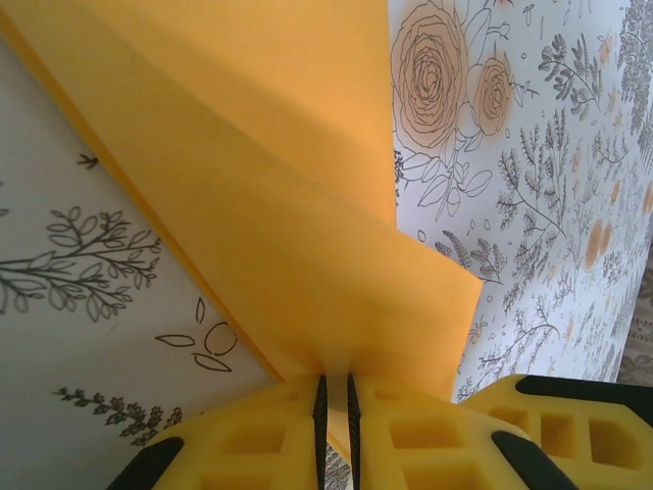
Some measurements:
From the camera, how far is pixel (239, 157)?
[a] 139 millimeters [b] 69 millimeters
[b] 69 millimeters

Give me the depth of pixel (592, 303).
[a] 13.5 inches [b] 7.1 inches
[a] 13.5 inches

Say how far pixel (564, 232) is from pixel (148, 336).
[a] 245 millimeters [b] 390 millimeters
[a] 245 millimeters

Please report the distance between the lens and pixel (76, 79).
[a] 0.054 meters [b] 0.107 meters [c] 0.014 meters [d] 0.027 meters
[a] 0.054 meters

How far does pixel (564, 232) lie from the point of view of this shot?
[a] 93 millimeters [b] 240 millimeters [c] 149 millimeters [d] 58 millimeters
[b] 240 millimeters

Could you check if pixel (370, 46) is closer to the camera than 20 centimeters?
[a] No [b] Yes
[b] Yes

